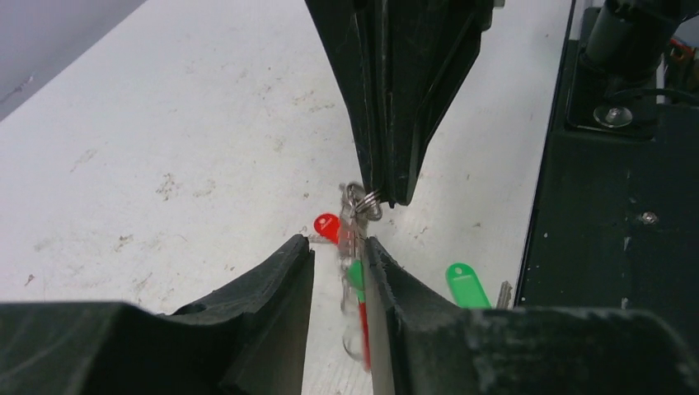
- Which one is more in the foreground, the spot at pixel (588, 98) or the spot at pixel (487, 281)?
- The spot at pixel (487, 281).
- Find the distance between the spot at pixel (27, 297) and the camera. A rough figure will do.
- 33cm.
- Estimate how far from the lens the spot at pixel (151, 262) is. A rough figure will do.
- 33cm.
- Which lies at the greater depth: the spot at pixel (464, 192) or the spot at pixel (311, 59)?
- The spot at pixel (311, 59).
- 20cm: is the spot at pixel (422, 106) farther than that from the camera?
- No.
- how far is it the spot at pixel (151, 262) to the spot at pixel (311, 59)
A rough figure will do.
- 31cm.
